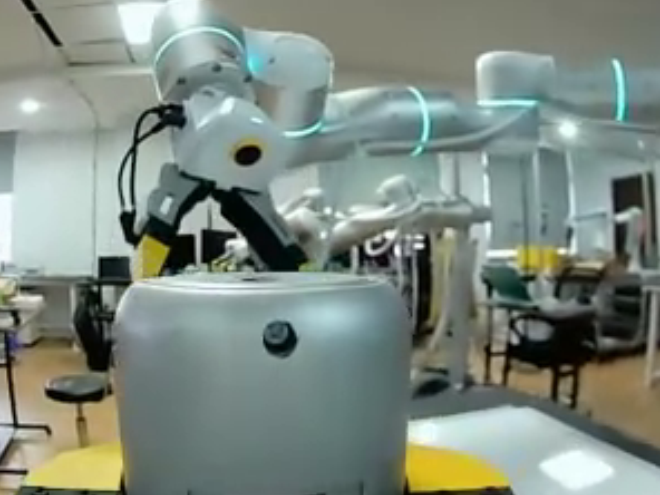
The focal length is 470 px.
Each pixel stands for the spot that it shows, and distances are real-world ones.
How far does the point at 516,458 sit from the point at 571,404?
1.978 metres

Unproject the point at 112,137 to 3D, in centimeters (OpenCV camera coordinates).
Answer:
(-222.1, -115.1, 441.2)

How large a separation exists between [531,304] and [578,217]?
3.175 metres

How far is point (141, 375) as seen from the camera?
0.220 feet

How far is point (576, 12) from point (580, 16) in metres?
0.100

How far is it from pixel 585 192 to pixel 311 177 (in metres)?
3.173

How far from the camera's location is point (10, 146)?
4.064 m

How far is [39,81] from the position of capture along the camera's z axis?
3.290 m

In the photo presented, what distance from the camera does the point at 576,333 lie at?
2.291 metres

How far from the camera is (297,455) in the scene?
6.5cm

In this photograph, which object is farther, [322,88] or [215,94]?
[322,88]

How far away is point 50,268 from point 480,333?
13.187 ft

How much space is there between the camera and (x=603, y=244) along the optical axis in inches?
183.88

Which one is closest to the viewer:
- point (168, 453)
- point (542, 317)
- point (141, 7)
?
point (168, 453)

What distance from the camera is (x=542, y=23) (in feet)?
9.860

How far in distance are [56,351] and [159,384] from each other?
5.002 m

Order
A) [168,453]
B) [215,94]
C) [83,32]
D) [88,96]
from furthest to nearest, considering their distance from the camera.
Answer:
[88,96] > [83,32] > [215,94] > [168,453]

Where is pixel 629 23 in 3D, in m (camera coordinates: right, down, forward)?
(2.342, -1.666, 2.769)

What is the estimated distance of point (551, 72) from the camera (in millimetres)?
657

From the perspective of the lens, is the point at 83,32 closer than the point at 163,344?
No

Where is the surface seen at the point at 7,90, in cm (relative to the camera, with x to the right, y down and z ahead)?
(-280.8, -141.3, 329.7)

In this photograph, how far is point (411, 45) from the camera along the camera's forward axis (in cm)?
352.7

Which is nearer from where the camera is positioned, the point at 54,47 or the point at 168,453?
the point at 168,453
